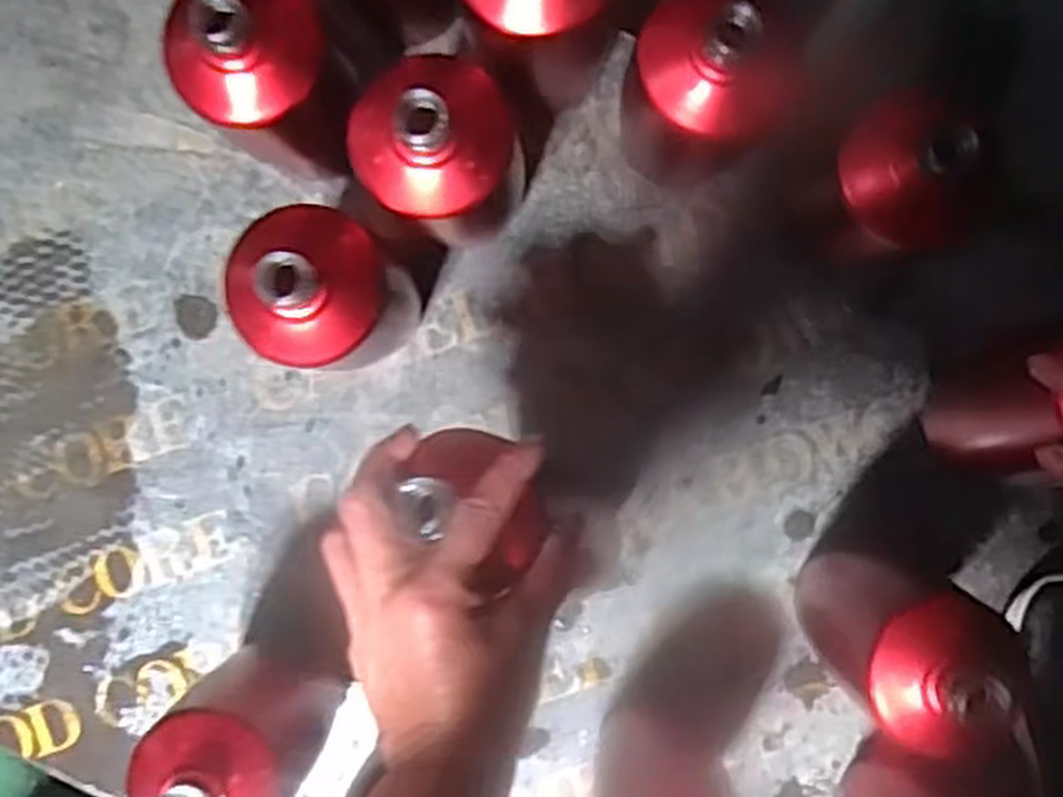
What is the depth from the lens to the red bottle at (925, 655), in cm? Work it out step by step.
Opposite edges: (808, 640), (1020, 640)
Physical size parallel to the image plane: about 11.9 cm
Size in pixels = 1020 - 808 = 212 px
Focal length: about 990 px
Distance from the camera = focal length * physical size / size in pixels = 990 * 11.9 / 212 = 55.6 cm
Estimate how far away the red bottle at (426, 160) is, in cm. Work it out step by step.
Opposite edges: (448, 55), (449, 245)
Physical size parallel to the image plane: about 10.5 cm
Size in pixels = sqrt((449 - 448)^2 + (245 - 55)^2) = 190 px
Distance from the camera = focal length * physical size / size in pixels = 990 * 10.5 / 190 = 54.7 cm
